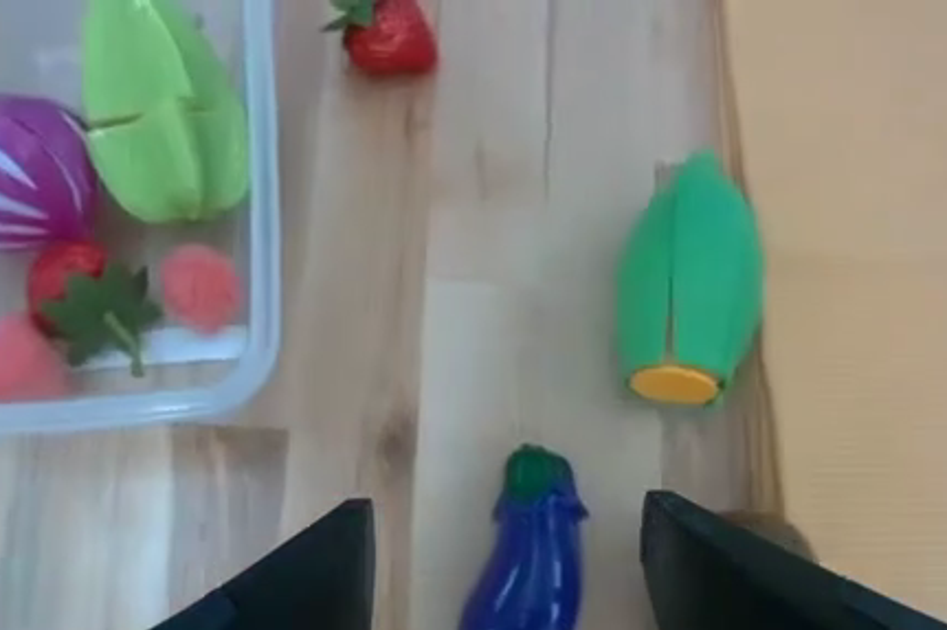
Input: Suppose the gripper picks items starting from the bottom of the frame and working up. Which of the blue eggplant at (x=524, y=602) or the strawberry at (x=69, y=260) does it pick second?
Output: the strawberry
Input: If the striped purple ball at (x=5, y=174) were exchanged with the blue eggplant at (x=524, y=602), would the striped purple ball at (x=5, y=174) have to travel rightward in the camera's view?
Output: yes
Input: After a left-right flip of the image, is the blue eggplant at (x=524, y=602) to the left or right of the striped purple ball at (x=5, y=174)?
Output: left
